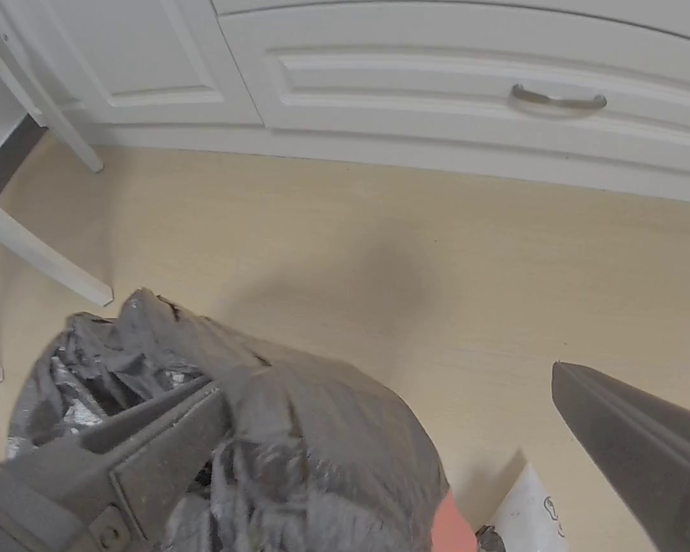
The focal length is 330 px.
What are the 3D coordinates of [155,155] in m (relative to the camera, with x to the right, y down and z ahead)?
(-0.413, -0.238, 0.636)

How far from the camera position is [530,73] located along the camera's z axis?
26.7 cm

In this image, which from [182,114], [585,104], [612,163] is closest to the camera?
[585,104]

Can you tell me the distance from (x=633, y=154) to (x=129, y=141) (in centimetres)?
94.5

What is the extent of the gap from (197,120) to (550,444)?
2.204 ft

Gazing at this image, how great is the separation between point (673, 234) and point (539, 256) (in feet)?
0.744

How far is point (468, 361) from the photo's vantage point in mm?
361

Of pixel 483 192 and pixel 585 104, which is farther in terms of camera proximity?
pixel 483 192

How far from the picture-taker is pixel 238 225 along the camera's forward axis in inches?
20.01

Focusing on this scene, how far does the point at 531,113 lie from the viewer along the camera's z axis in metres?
0.312

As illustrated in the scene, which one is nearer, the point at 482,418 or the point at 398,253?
the point at 482,418

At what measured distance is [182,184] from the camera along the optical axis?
0.578m

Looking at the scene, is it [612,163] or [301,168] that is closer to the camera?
[612,163]

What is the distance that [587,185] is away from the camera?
39.4cm

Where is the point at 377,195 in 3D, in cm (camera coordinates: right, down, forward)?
(4.7, -11.7, 47.6)

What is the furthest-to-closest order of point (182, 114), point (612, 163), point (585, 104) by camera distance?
1. point (182, 114)
2. point (612, 163)
3. point (585, 104)

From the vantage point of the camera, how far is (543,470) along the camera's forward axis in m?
0.294

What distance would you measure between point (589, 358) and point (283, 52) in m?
0.512

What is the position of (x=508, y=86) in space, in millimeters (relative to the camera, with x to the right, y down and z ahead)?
(175, -200, 289)

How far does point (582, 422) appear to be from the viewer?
7.6 cm

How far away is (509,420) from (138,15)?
67.5 cm

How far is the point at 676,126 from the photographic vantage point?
0.799 ft

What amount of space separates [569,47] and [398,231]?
0.306 metres
